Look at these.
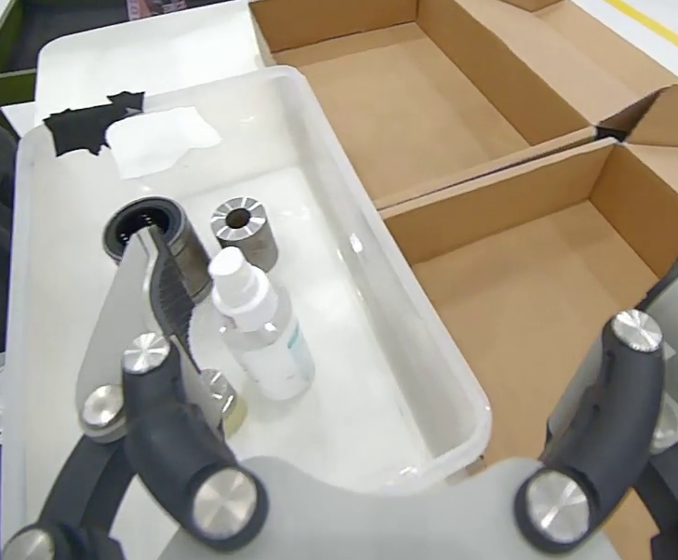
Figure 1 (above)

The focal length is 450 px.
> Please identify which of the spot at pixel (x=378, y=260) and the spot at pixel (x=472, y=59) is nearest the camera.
the spot at pixel (x=378, y=260)
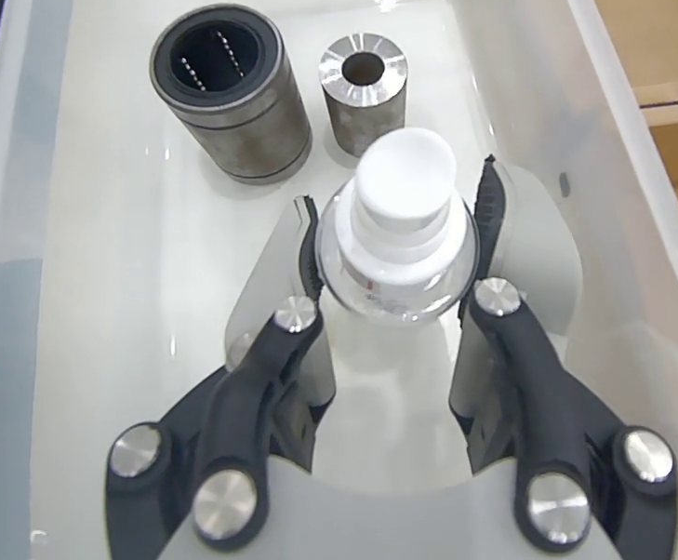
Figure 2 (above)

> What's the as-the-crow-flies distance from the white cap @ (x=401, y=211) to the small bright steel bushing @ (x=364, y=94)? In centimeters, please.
11.7 centimeters
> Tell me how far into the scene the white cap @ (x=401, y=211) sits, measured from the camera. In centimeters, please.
7.9 centimeters
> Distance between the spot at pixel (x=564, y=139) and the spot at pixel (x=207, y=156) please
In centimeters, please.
17.5 centimeters
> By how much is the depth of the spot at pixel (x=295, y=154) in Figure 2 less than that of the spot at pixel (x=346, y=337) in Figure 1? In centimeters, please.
11.5 centimeters
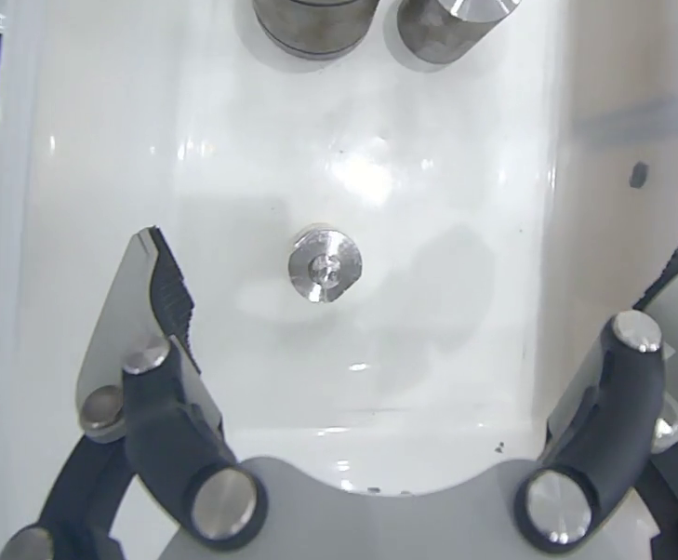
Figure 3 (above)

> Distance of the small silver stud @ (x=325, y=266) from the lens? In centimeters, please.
19.0 centimeters
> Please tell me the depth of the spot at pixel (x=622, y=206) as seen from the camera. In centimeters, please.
15.8 centimeters
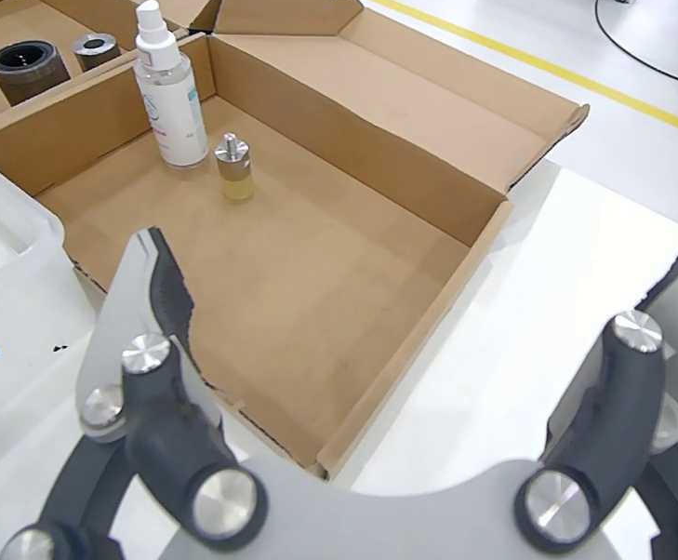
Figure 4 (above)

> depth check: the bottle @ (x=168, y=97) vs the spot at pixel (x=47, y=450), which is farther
the bottle @ (x=168, y=97)
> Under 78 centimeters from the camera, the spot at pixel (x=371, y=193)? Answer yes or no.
yes
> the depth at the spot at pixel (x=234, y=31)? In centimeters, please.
42.0 centimeters
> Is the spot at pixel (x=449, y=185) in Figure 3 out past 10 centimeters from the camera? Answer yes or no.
yes
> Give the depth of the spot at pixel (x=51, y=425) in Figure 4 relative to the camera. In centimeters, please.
29.9 centimeters
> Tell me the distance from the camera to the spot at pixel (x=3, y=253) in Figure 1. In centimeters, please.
59.2 centimeters
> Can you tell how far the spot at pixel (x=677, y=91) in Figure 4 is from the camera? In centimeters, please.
159.6 centimeters
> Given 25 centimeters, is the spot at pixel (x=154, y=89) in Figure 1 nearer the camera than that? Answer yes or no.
no
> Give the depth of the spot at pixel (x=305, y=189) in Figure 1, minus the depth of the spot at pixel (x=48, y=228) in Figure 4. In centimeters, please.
14.8 centimeters
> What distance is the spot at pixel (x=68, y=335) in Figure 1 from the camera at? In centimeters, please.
34.0 centimeters
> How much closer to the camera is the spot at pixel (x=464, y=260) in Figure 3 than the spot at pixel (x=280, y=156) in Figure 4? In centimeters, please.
21.1 centimeters
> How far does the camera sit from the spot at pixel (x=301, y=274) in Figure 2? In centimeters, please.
10.5 centimeters
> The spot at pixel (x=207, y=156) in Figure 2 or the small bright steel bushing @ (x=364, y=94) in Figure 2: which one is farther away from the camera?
the spot at pixel (x=207, y=156) in Figure 2
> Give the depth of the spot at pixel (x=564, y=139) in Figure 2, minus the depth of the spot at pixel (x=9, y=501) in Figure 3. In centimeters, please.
3.7 centimeters
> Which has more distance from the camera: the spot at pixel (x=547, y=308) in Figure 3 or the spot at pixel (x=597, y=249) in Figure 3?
the spot at pixel (x=547, y=308) in Figure 3
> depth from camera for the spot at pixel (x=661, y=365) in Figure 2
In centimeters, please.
12.0 centimeters
